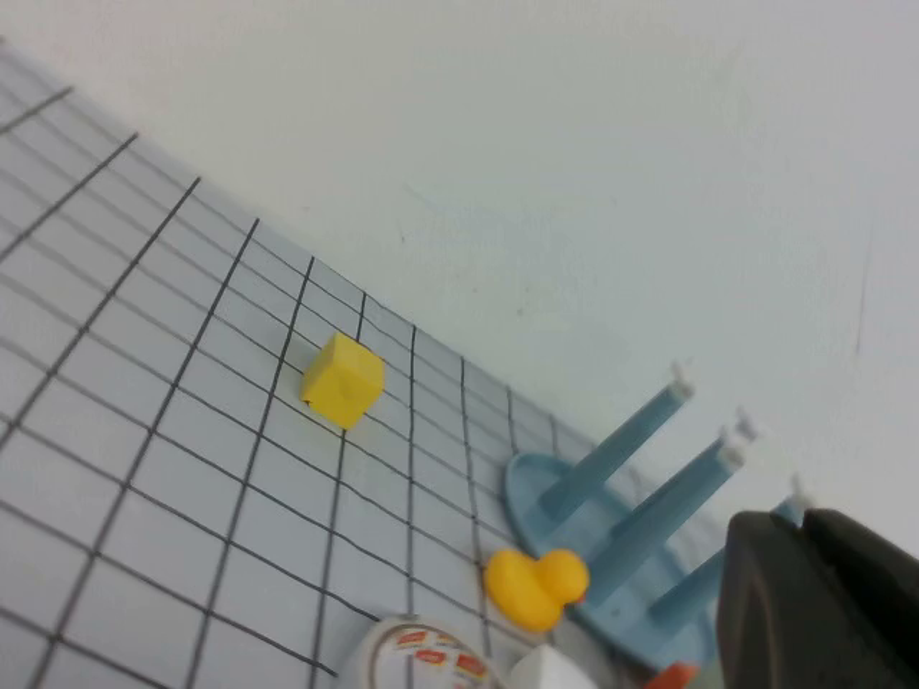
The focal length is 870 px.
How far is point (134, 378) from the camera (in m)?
0.429
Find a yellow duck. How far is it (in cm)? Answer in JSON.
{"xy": [532, 589], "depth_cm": 48.4}
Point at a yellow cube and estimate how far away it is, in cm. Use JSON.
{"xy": [342, 381], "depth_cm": 50.6}
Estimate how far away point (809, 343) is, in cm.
78.0
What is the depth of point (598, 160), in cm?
67.9
